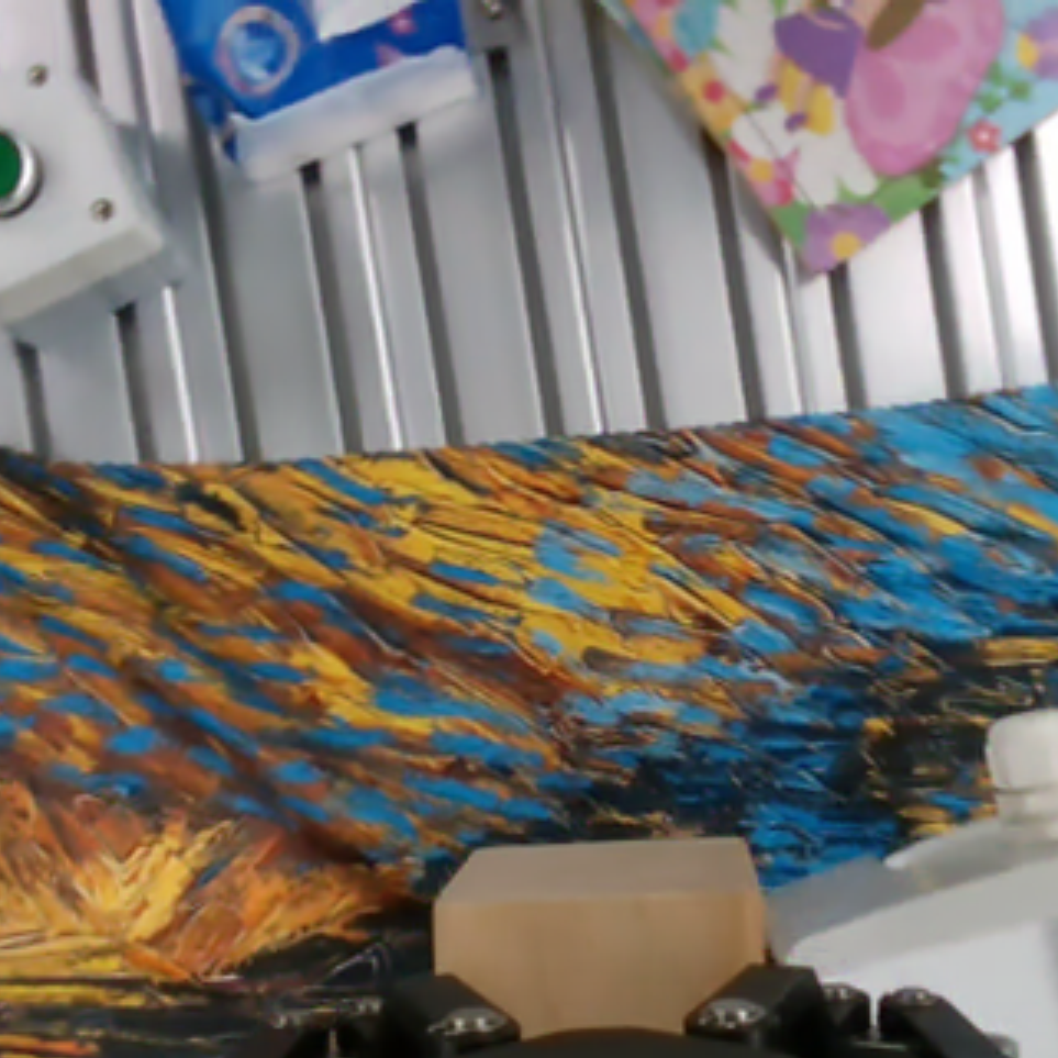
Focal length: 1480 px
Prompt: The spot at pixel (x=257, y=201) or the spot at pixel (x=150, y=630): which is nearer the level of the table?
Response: The spot at pixel (x=257, y=201)

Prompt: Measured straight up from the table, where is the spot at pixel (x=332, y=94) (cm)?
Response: Roughly 3.7 cm

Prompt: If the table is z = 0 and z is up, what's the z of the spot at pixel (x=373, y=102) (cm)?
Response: Roughly 2.2 cm

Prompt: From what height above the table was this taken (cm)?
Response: Roughly 59.5 cm

